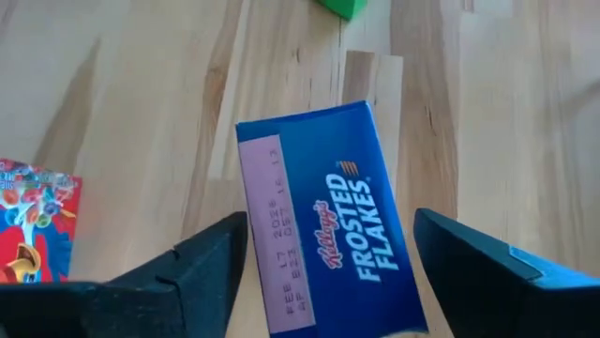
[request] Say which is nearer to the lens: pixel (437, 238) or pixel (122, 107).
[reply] pixel (437, 238)
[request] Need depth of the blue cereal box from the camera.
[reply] 8.7 cm
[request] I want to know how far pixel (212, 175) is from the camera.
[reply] 21.2 cm
